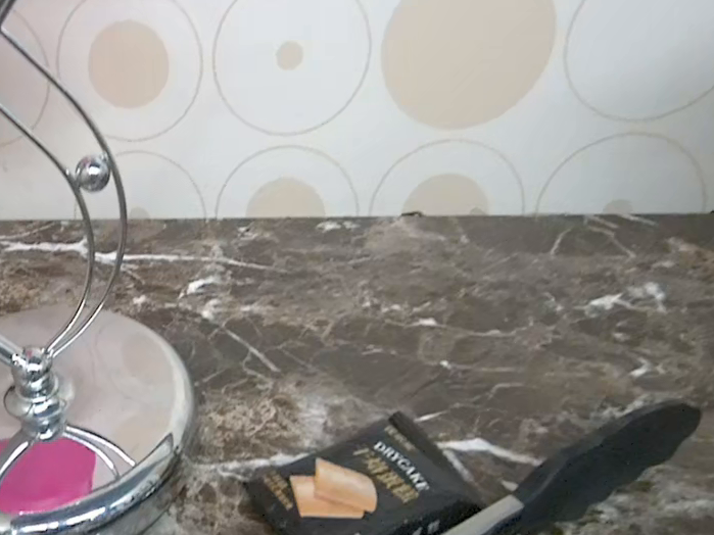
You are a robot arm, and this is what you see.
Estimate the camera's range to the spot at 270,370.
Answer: 354 millimeters.
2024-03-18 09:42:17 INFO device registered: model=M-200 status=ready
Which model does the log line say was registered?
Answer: The log line says the registered model was M-200.
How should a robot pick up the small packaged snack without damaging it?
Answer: Grip it gently by its edges so the contents aren't crushed.
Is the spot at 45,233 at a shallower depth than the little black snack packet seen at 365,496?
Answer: No.
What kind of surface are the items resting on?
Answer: A brown marble-patterned countertop
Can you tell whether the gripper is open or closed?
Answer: No, the view doesn't show enough of the gripper to tell whether it is open or closed.
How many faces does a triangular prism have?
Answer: Five faces
